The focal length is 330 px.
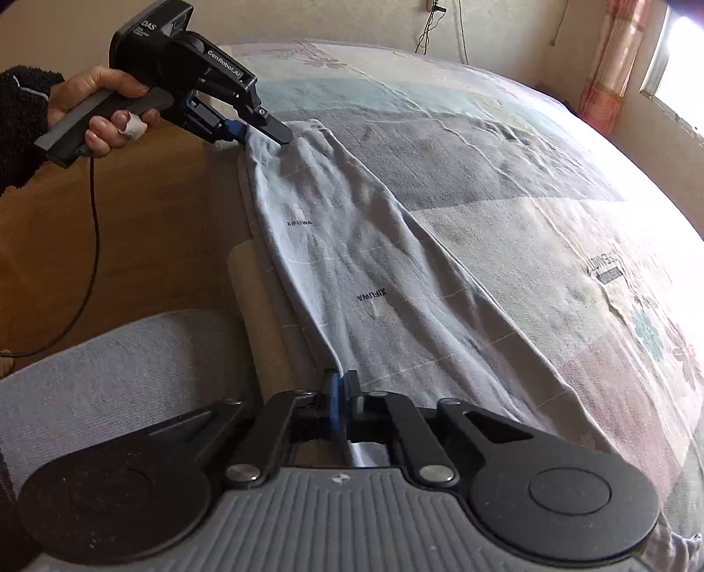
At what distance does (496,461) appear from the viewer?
5.8cm

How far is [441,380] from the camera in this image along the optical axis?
174mm

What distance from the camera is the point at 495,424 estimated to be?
7.8 centimetres

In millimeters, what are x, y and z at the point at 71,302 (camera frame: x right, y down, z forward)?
(-749, 2, 685)

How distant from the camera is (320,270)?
0.210 meters

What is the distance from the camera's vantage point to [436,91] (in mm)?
551

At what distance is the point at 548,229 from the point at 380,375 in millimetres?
269

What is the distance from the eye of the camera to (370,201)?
0.860 ft

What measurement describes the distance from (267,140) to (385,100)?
0.279m

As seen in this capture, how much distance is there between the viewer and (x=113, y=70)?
165 mm

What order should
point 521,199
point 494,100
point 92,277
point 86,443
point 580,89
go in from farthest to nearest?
point 580,89, point 92,277, point 494,100, point 521,199, point 86,443

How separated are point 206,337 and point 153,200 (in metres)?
0.990

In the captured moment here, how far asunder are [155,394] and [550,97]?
193.3 cm

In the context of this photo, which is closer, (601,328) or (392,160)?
(601,328)

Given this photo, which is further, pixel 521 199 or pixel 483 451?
pixel 521 199

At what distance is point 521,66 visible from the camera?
1621 mm

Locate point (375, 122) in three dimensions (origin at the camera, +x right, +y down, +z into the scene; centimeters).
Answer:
(4.5, -23.7, 38.4)

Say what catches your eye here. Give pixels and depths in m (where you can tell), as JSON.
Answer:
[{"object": "grey-clad leg", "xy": [110, 361], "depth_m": 0.167}, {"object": "light grey garment", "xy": [374, 264], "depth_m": 0.220}, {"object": "cable", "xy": [94, 211]}]
